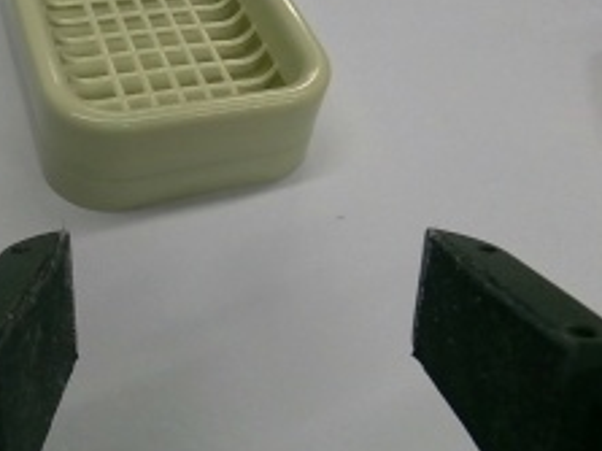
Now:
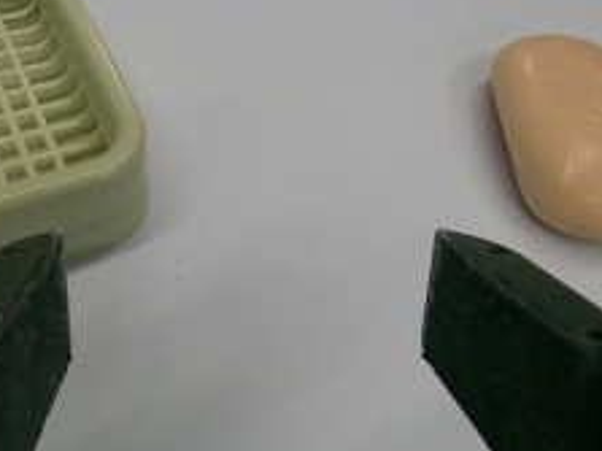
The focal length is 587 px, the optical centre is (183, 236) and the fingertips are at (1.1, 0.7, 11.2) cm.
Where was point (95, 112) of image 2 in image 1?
[271, 50]
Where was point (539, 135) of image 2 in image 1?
out of view
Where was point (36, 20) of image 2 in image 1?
out of view
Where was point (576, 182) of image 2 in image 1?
out of view
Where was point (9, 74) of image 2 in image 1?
[181, 12]
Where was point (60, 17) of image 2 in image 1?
out of view
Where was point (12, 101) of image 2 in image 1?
[186, 35]
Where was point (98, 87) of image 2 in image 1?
[277, 26]
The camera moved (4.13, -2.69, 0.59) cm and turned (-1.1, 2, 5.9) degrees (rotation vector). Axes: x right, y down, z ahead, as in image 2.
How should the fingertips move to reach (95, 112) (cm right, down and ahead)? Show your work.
Match in image 1: (271, 50)
Lens distortion: small
With the camera's turn undone = (271, 50) rotated by (1.1, -2, -5.9) degrees = (231, 31)
Disparity in x = 231 − 95 = 136 px
Pixels from centre = 231 − 183 = 48 px
Depth = (focal length × move right − pixels from centre × move ahead) / disparity = (587 × 4.13 − 48 × 0.59) / 136 = (2424.31 − 28.32) / 136 = 2395.99 / 136 = 17.6 cm
Right of the camera = (x − centre x) × depth / focal length = (95 − 183) × 17.6 / 587 = -2.6 cm
Down from the camera = (y − centre y) × depth / focal length = (112 − 236) × 17.6 / 587 = -3.7 cm
Offset = (right, down, depth) − fingertips = (-2.6, -3.7, 17.6) − (1.1, 0.7, 11.2) = (-3.7, -4.4, 6.4) cm
Between the fingers? no
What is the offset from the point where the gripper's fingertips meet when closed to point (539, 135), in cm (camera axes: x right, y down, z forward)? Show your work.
Match in image 1: out of view, so can't triangulate
Estimated depth ≈ 19.3 cm
Right of the camera = (x − centre x) × depth / focal length = (539 − 183) × 19.3 / 587 = 11.7 cm
Down from the camera = (y − centre y) × depth / focal length = (135 − 236) × 19.3 / 587 = -3.3 cm
Offset = (right, down, depth) − fingertips = (11.7, -3.3, 19.3) − (1.1, 0.7, 11.2) = (10.6, -4.0, 8.1) cm
Between the fingers? no
